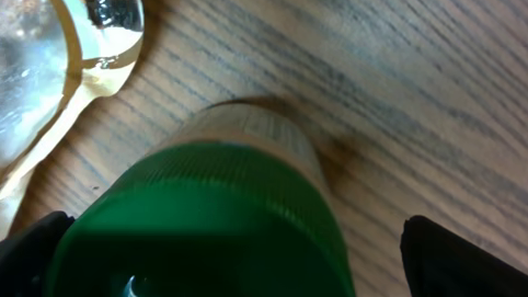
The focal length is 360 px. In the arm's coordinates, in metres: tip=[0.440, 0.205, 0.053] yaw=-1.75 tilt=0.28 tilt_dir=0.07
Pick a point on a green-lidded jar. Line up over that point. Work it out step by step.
Green-lidded jar: at (209, 228)
Spot straight below the gripper: (245, 233)
Error right in the picture ≈ -0.004 m
Error up in the picture ≈ 0.017 m
Picture right, in the arm's axes = (cos(yaw), sin(yaw)) = (cos(-1.75), sin(-1.75)) = (-0.178, -0.984)
Picture up, in the arm's axes = (-sin(yaw), cos(yaw)) = (0.984, -0.178)
Move = error right × picture right + error up × picture up = -0.004 × (-0.178, -0.984) + 0.017 × (0.984, -0.178) = (0.017, 0.001) m
Target = tip + move = (0.440, 0.205) + (0.017, 0.001) = (0.457, 0.206) m
Length of the move = √(0.017² + 0.001²) = 0.017 m
Lined up before the move (within 0.02 m)? 0.017 < 0.02, so yes
